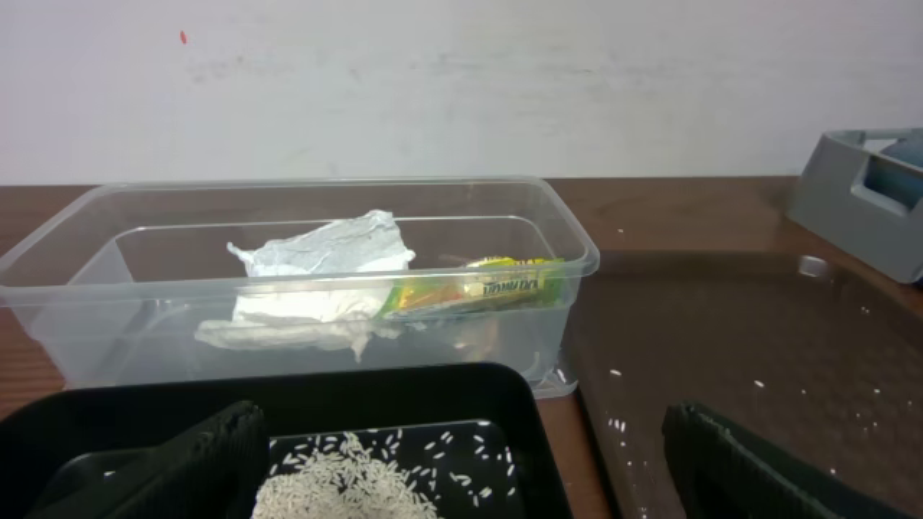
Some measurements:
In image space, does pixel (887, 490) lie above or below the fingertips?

below

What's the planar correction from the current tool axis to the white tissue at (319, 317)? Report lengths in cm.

left: 9 cm and down: 8 cm

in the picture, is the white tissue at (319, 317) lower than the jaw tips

no

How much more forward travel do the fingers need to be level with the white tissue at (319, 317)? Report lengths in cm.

16 cm

